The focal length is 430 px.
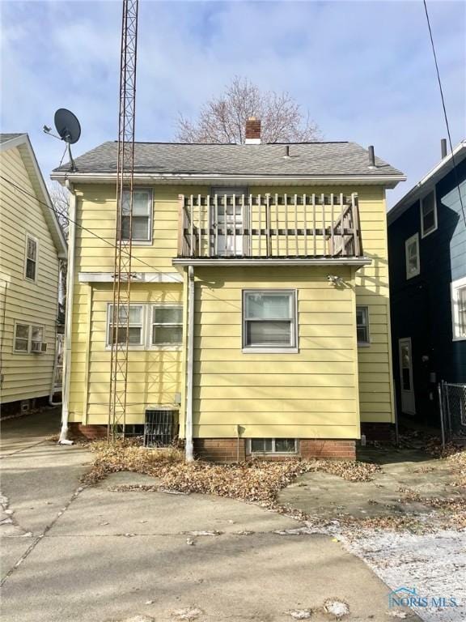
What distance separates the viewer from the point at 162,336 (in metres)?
9.15

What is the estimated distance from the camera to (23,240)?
12477 millimetres

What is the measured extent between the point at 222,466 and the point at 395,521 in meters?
2.85

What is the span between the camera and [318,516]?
4801 millimetres

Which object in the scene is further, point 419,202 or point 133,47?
point 419,202

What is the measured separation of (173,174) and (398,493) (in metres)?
7.45

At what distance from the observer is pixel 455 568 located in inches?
142

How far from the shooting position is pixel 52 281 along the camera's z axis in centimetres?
1473

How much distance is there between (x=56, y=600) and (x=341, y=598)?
6.80 feet

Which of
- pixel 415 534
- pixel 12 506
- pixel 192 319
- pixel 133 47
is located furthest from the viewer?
pixel 133 47

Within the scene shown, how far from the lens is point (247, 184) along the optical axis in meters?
9.64

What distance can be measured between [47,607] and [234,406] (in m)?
4.27

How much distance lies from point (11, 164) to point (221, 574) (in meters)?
11.9

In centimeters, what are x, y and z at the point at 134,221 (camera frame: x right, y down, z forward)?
(-220, -200, 962)

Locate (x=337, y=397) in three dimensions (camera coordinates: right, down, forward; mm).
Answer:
(1723, 1417, 7059)

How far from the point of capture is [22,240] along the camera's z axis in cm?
1238

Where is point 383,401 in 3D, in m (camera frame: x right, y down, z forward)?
(3.12, 1.87, 8.88)

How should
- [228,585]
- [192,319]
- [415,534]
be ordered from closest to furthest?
1. [228,585]
2. [415,534]
3. [192,319]

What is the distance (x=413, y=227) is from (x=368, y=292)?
14.2ft

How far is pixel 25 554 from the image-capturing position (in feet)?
12.6

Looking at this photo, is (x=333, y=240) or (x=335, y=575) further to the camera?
(x=333, y=240)

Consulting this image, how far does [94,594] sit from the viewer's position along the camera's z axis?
125 inches

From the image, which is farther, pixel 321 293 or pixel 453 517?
pixel 321 293
